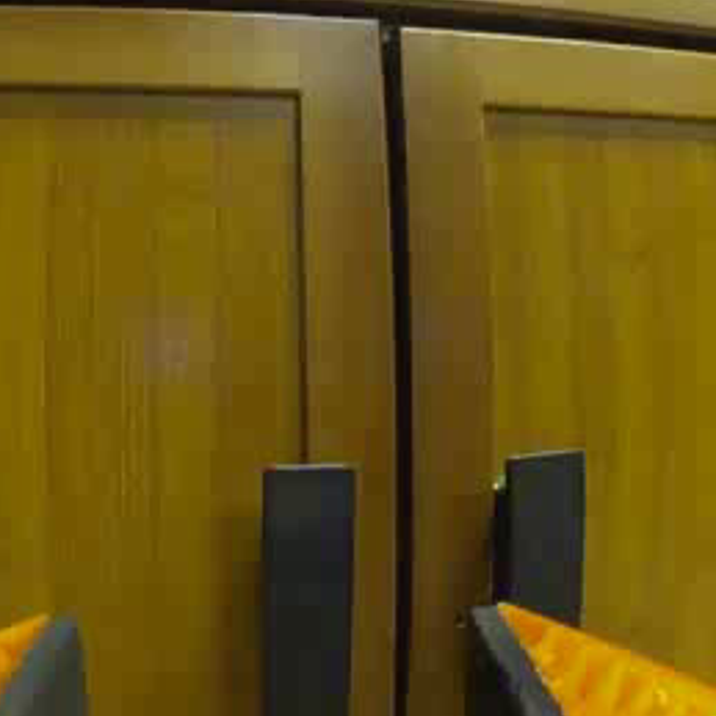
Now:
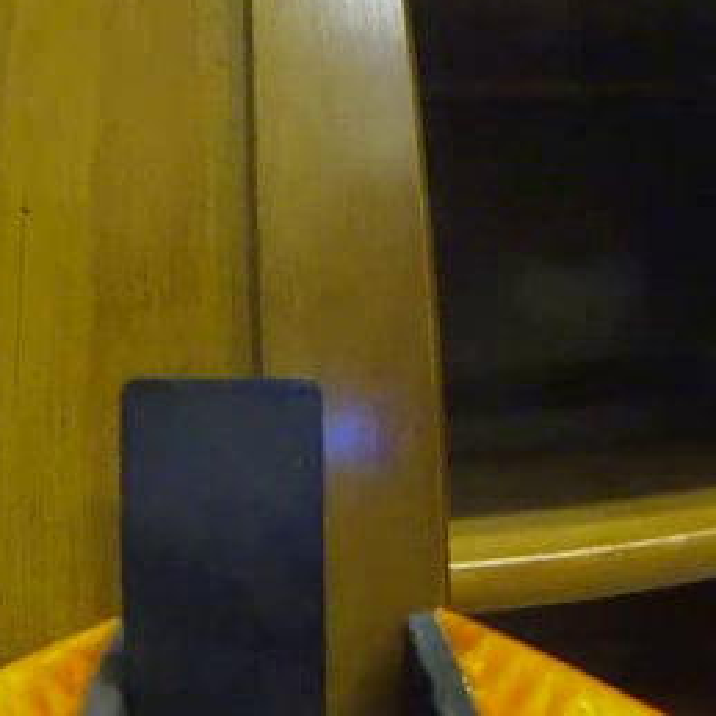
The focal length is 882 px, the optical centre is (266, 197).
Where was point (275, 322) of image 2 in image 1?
[314, 427]
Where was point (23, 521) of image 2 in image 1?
[175, 532]
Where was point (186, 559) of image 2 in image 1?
[291, 555]
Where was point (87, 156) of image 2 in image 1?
[210, 332]
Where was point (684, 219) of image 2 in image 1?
hidden
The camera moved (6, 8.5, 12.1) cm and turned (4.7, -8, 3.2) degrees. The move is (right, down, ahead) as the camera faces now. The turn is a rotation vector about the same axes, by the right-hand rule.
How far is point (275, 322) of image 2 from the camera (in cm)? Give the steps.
In image 1: (314, 427)
Lens distortion: too large to triangulate
Depth ≈ 15.8 cm
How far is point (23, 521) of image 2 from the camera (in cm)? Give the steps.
In image 1: (175, 532)
Lens distortion: too large to triangulate
Depth ≈ 14.9 cm
